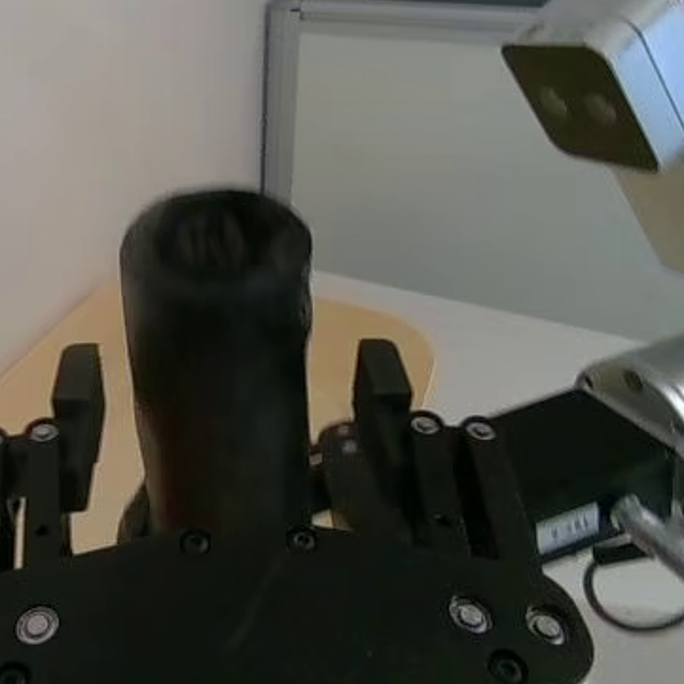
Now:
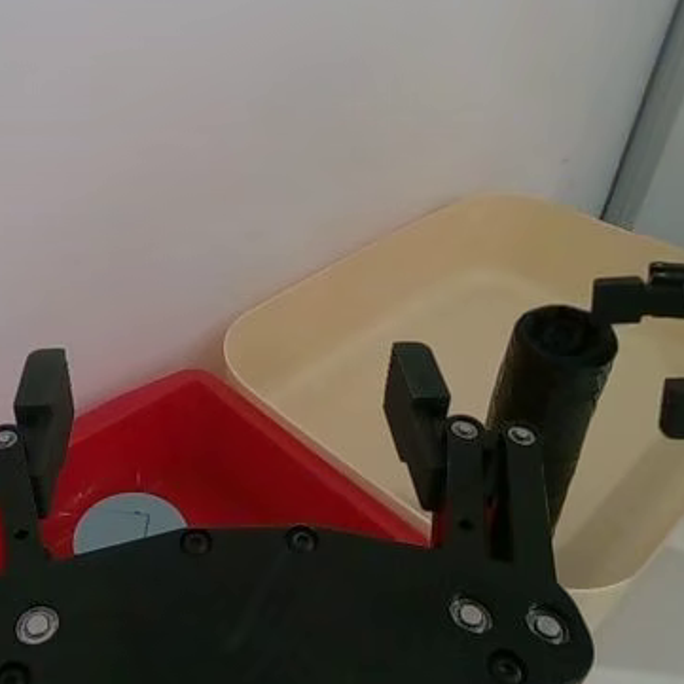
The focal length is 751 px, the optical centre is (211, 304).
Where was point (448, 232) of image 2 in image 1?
[91, 330]
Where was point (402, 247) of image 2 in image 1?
[40, 368]
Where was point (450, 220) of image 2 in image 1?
[89, 318]
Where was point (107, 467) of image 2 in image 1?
out of view
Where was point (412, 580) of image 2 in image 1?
on the gripper
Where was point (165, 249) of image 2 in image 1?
out of view
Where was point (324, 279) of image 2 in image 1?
out of view
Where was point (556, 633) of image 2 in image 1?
on the gripper
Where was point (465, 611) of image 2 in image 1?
on the gripper
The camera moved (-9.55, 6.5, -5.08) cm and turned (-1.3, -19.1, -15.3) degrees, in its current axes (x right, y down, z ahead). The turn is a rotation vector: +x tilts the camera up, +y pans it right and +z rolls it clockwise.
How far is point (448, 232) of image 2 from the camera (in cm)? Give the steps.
In image 1: (91, 330)
Lens distortion: small
Without the rotation = (91, 330) rotated by (1.3, 19.1, 15.3) degrees = (340, 314)
Parallax in x = 340 - 448 = -108 px
Pixels from centre = 340 - 211 = 129 px
Depth = (focal length × move right - pixels from centre × move ahead) / parallax = (751 × (-9.55) - 129 × (-5.08)) / (-108) = (-7172.05 - (-655.32)) / (-108) = -6516.73 / (-108) = 60.3 cm
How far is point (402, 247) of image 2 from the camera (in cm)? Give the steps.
In image 1: (40, 368)
Lens distortion: small
Without the rotation = (40, 368) rotated by (1.3, 19.1, 15.3) degrees = (282, 336)
Parallax in x = 282 - 402 = -120 px
Pixels from centre = 282 - 211 = 71 px
Depth = (focal length × move right - pixels from centre × move ahead) / parallax = (751 × (-9.55) - 71 × (-5.08)) / (-120) = (-7172.05 - (-360.68)) / (-120) = -6811.37 / (-120) = 56.8 cm
